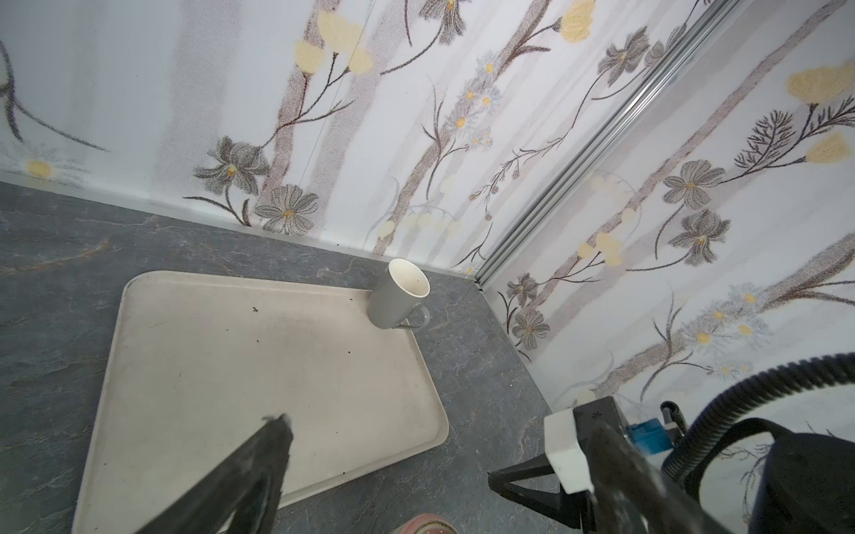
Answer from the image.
### Suppose the arm on whichever side of the frame is closer handles the tray at pixel (230, 351). Is that the right-side arm?
no

### Holding the mug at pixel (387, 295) still, which way must the gripper be shifted, left or right as the camera sees it, to end up at the mug?
left

### Would you disagree or agree with calling it a mistake to say the mug is right of the gripper from the camera's view?
agree

